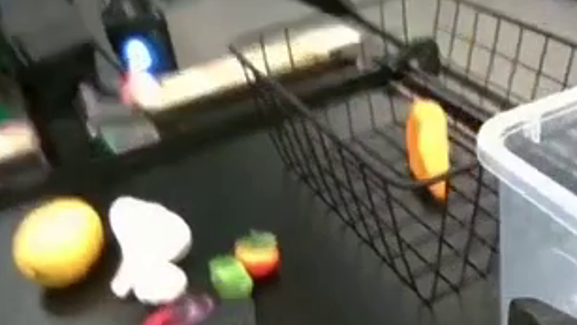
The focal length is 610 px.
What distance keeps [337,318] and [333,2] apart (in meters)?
0.211

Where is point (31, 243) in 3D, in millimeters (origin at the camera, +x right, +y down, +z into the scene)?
(-192, 62, 472)

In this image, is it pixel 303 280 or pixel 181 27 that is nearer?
pixel 303 280

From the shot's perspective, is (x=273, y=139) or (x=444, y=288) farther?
(x=273, y=139)

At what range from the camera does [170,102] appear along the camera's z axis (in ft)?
2.356

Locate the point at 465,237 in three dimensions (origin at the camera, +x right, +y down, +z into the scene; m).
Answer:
(0.142, 0.060, 0.479)

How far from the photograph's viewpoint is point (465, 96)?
0.647m

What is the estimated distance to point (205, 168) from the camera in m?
0.622

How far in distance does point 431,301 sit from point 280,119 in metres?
0.314

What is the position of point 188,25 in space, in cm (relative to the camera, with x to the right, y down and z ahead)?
(-51.5, -71.3, 337.4)

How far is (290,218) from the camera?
530 millimetres

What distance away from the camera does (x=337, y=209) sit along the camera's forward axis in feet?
1.747

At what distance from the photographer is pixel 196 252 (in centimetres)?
50.9

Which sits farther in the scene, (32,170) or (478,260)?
(32,170)

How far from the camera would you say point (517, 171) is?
295 mm

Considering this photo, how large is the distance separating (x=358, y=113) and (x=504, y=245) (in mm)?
347

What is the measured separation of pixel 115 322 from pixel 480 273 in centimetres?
27.1

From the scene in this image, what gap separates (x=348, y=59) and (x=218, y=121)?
0.615 ft

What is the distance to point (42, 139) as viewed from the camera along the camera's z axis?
0.620m

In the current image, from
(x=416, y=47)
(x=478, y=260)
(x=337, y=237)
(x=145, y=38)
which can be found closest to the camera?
(x=478, y=260)

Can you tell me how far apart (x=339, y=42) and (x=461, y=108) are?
0.230 meters

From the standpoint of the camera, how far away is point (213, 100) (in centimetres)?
71.5

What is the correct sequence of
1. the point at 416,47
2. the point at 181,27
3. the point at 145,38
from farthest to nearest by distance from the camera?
the point at 181,27 > the point at 145,38 > the point at 416,47
